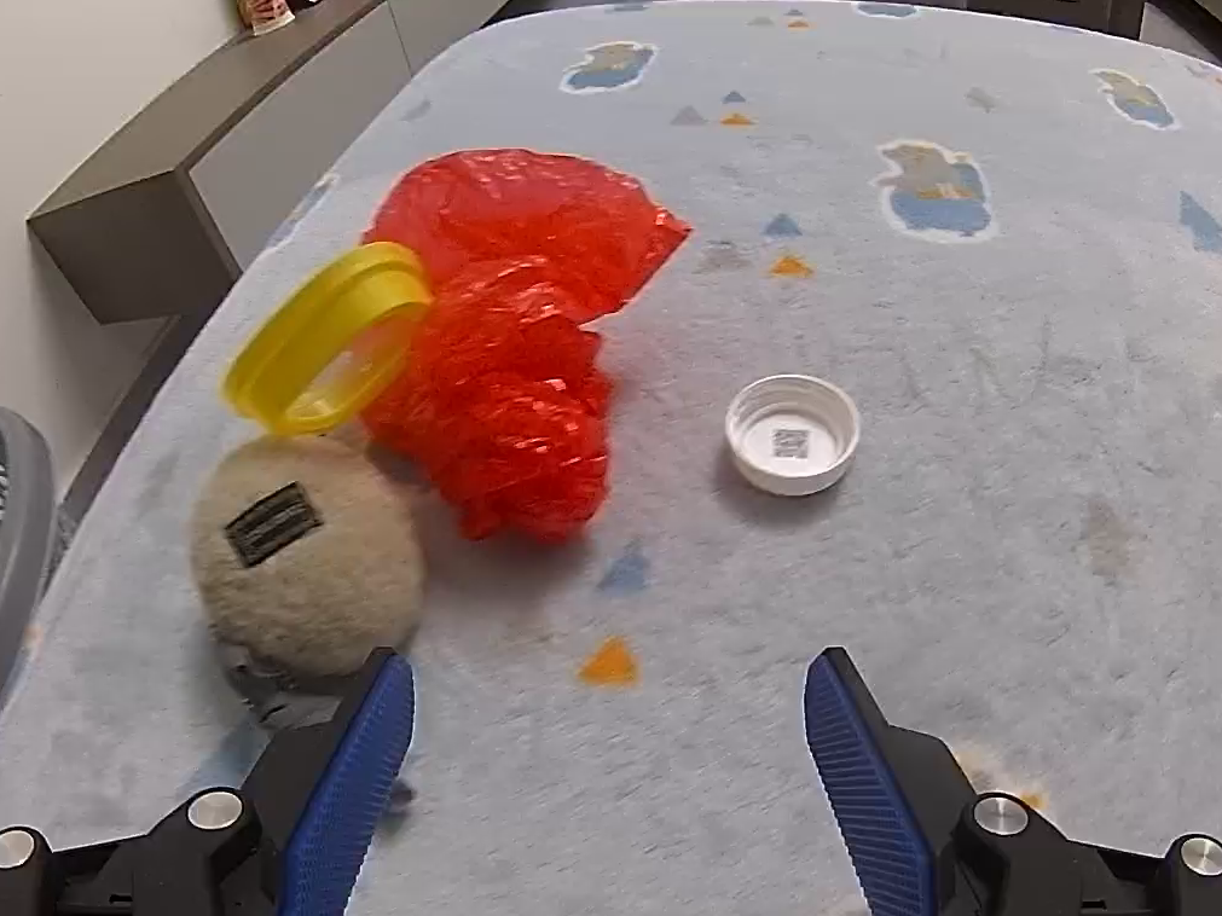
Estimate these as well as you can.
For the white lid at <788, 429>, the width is 1.7 inches.
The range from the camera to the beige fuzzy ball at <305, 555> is 7.1 inches.
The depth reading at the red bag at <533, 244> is 8.4 inches.
